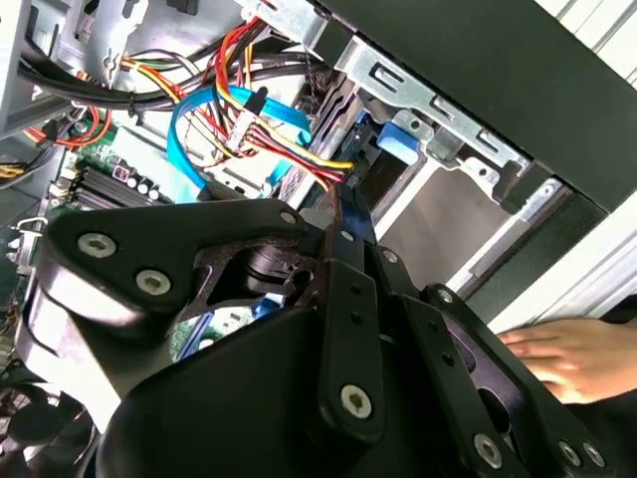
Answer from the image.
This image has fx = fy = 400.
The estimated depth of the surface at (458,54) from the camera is 12.5 cm.
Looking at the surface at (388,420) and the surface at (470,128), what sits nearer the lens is the surface at (388,420).
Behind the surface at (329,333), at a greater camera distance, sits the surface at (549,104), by 5.6 cm.
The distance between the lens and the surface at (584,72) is 12.7 cm.
